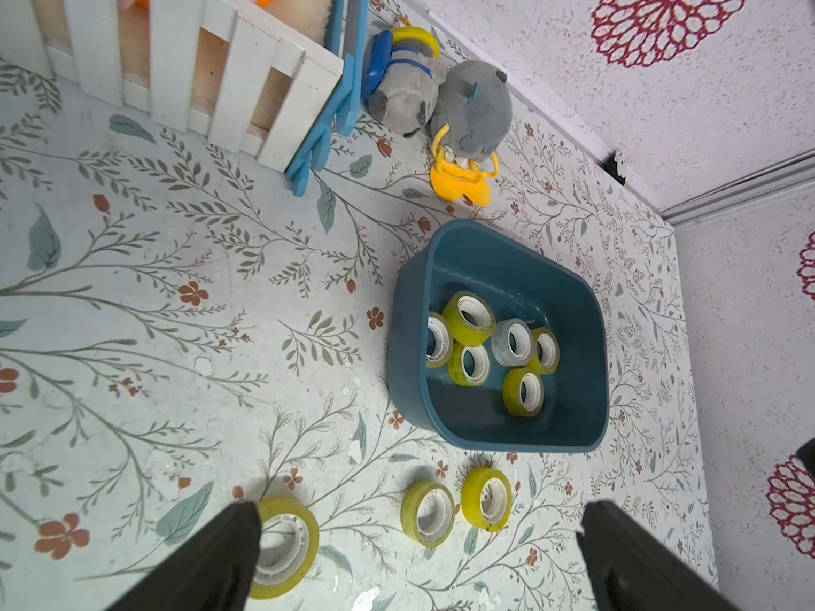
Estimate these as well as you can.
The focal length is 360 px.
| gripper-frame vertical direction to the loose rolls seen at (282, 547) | down |
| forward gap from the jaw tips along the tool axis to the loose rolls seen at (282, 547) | 8.0 centimeters |
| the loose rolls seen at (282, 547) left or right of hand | left |
